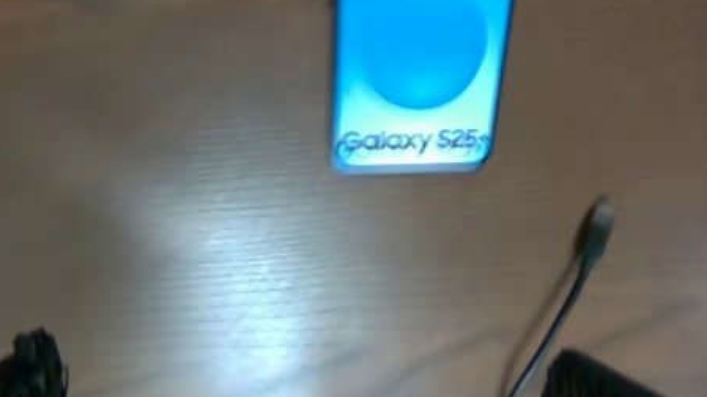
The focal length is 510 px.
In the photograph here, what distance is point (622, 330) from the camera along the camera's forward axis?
0.319m

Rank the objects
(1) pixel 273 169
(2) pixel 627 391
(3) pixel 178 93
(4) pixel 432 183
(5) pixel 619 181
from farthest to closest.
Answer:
(5) pixel 619 181, (4) pixel 432 183, (1) pixel 273 169, (3) pixel 178 93, (2) pixel 627 391

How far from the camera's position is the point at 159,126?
216 mm

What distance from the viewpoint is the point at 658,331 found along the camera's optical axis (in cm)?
32.6

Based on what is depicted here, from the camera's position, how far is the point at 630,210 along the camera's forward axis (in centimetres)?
28.6

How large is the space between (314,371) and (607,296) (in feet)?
0.565

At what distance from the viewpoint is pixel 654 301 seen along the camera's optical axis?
0.316 meters

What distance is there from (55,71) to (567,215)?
25.4 cm

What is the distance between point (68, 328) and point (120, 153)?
0.319 ft

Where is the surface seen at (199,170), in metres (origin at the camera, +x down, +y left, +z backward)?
(-0.013, 0.071, -0.227)

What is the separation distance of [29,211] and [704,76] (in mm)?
326

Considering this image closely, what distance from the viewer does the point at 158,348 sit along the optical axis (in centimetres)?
25.7

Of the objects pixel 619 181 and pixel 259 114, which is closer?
pixel 259 114

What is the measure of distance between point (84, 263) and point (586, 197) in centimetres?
25.4

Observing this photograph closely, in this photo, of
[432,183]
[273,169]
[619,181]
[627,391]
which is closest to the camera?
[627,391]

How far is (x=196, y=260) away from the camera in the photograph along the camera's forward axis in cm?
24.3

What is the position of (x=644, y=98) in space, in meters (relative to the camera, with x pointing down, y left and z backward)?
(-0.049, -0.141, -0.262)

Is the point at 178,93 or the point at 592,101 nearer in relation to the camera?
the point at 178,93

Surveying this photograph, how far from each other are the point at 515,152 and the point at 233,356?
0.587 ft

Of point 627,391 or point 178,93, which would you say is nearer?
point 627,391

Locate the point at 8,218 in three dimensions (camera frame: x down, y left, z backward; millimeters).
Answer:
(9, 156, -216)

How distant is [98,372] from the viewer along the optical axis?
25.5 cm

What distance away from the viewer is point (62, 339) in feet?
0.798
